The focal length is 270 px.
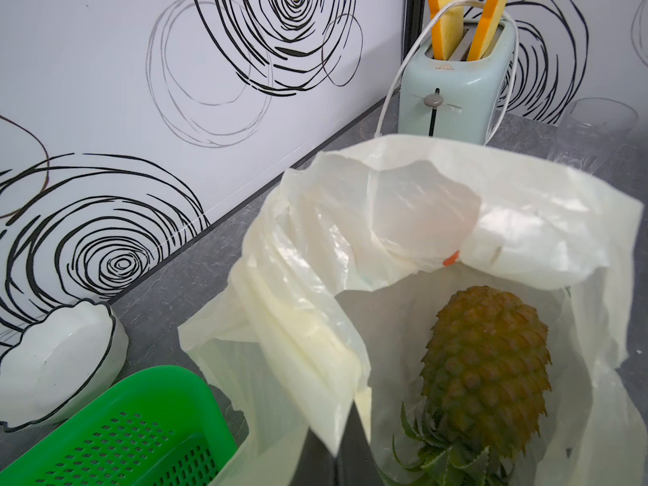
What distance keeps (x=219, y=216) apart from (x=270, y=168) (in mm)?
138

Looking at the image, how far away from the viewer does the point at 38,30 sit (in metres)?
0.295

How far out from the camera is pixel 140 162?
0.412 metres

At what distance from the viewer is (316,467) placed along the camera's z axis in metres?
0.060

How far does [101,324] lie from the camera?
380 mm

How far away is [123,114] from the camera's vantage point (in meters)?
0.375

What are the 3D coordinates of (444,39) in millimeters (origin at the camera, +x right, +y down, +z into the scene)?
(177, -279, 394)

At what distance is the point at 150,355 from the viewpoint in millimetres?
363

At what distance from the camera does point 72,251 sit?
401 mm

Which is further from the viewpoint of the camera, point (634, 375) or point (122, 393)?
point (634, 375)

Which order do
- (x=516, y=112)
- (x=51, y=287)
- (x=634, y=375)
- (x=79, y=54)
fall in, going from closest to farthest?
(x=634, y=375), (x=79, y=54), (x=51, y=287), (x=516, y=112)

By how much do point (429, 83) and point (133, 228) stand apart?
487mm

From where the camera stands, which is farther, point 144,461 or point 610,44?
point 610,44

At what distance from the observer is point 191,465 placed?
27.8 centimetres

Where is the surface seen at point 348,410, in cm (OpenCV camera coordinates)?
(0.7, 4.2, 7.3)

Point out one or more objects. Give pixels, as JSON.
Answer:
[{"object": "handle strip", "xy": [316, 379]}, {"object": "pineapple", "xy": [491, 369]}]

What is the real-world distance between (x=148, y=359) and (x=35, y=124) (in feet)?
0.954

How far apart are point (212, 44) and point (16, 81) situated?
0.225 metres
